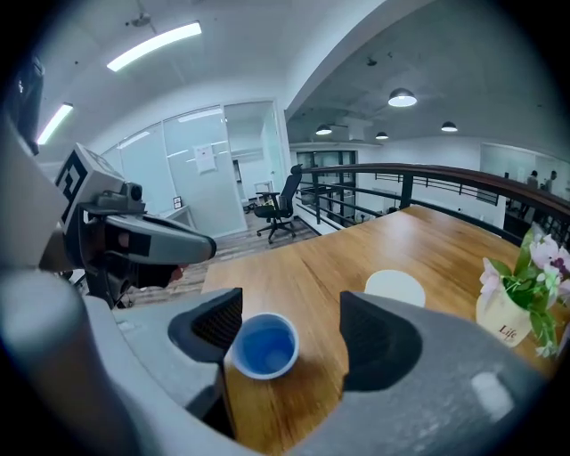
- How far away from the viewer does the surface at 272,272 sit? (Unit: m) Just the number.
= 0.323
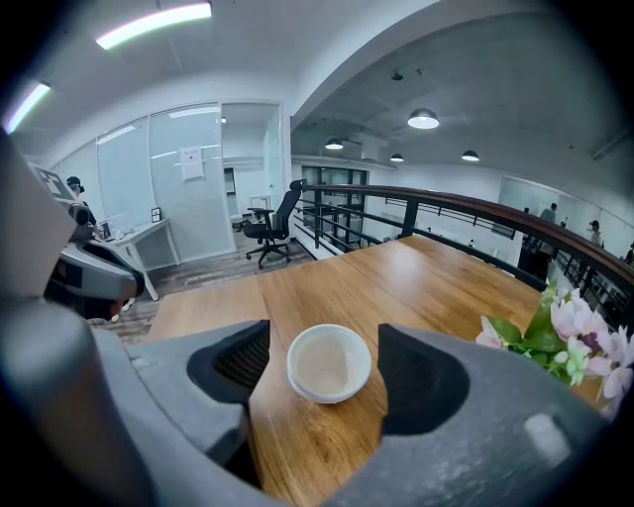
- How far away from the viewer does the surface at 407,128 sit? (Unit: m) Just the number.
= 3.561
